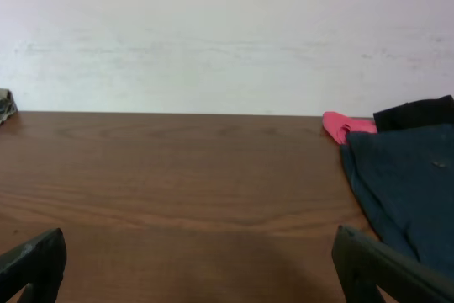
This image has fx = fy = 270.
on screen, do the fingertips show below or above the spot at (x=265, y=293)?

Above.

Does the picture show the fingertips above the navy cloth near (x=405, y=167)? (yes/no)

No.

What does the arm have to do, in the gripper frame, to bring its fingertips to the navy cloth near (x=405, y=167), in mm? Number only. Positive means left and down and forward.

(-304, 115, 280)

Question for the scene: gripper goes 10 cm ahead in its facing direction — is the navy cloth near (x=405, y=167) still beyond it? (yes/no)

Yes.

